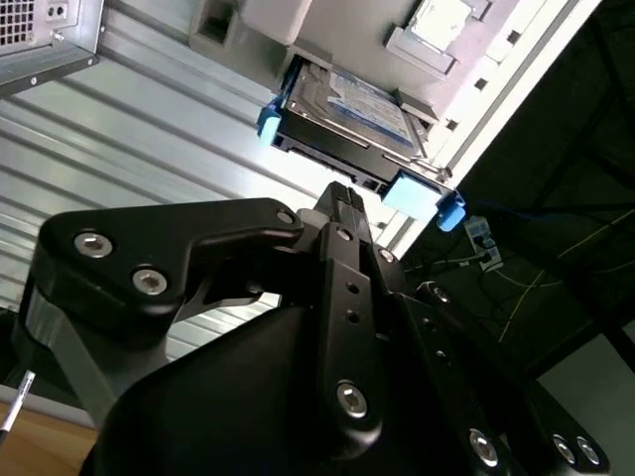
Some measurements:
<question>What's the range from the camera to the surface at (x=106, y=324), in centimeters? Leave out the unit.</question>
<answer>6.9</answer>
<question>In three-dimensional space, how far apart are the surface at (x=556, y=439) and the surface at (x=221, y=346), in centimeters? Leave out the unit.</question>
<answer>7.3</answer>
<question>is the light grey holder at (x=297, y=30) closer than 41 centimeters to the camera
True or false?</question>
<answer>True</answer>
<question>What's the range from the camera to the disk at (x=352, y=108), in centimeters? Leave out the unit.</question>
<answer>24.0</answer>
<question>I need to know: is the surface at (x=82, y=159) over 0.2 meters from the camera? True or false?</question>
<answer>True</answer>
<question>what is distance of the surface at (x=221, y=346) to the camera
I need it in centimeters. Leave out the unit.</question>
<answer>7.2</answer>
